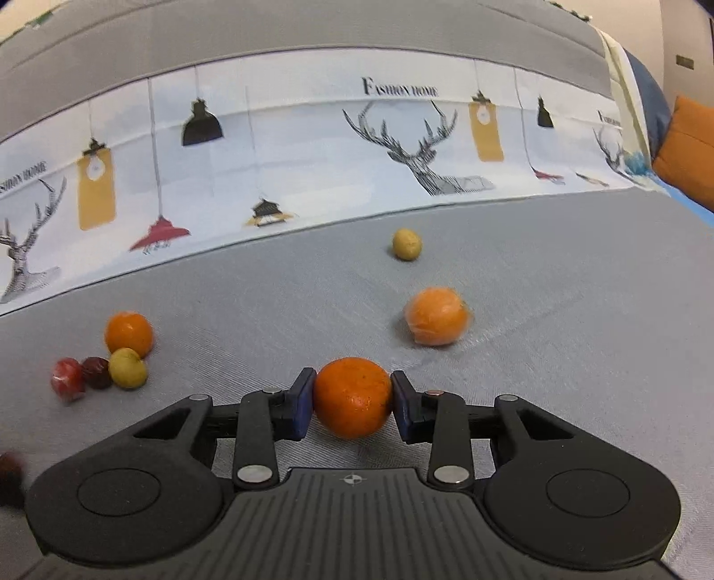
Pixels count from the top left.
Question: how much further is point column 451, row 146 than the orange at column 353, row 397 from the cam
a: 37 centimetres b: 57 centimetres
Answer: a

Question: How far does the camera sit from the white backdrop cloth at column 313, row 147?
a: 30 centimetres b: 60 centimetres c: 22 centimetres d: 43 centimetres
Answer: d

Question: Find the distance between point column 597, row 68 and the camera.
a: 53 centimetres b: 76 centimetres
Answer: a

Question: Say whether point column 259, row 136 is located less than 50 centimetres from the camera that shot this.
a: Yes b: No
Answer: a

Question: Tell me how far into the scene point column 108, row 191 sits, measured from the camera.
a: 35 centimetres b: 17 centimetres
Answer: a

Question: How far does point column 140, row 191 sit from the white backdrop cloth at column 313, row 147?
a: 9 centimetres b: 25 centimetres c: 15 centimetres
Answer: b

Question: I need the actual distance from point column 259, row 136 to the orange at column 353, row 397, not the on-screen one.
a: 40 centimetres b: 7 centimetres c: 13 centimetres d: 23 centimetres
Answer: a

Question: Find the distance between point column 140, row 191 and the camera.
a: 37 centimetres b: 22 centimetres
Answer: a

